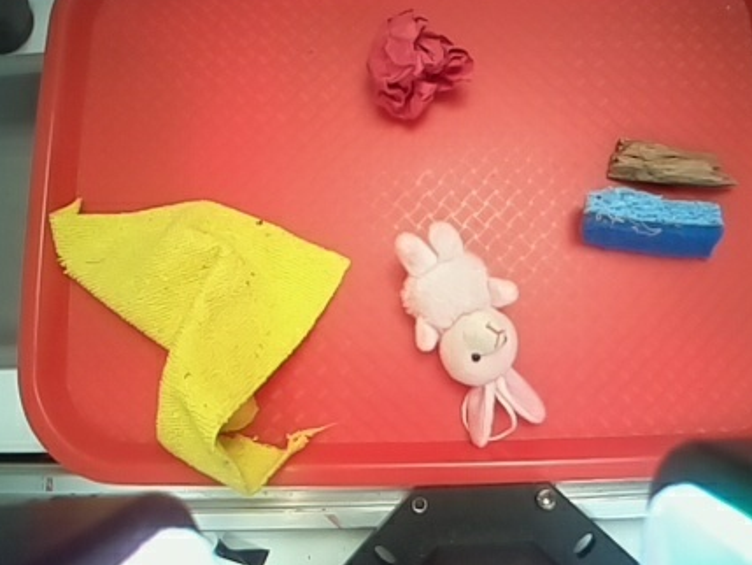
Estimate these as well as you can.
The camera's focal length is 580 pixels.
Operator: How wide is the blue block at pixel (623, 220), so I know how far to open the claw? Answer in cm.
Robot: Just about 3.2 cm.
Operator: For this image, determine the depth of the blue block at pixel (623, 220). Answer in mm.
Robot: Around 308 mm.
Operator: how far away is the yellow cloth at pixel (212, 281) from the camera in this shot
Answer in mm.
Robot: About 305 mm.
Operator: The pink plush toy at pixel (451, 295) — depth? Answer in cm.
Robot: Roughly 29.9 cm from the viewpoint.
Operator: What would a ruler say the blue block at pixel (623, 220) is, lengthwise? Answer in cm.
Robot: Looks like 7.7 cm.
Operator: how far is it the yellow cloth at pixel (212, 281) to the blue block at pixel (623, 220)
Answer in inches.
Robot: Roughly 8.7 in in a straight line.
